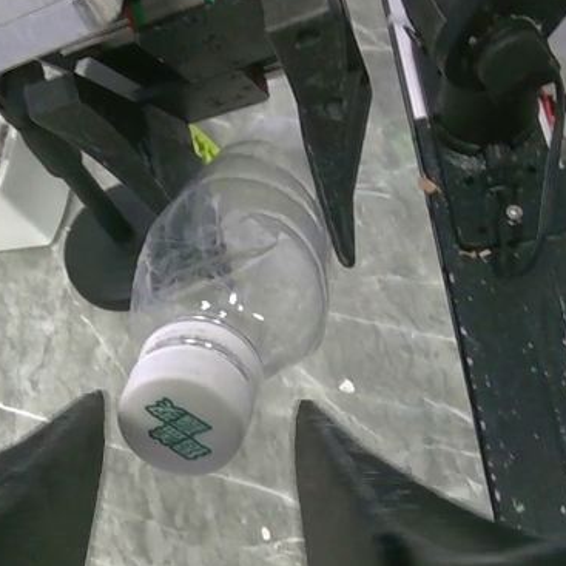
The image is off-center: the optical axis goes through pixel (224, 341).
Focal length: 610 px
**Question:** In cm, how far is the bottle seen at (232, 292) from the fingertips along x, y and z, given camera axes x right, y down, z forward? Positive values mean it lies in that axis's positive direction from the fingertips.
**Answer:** (0.8, -3.0, 0.3)

